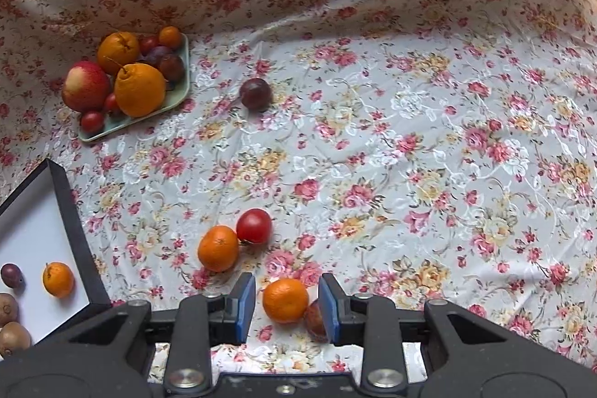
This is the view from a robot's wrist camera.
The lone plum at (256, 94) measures 4.2 cm across.
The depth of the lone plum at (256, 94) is 36.8 cm.
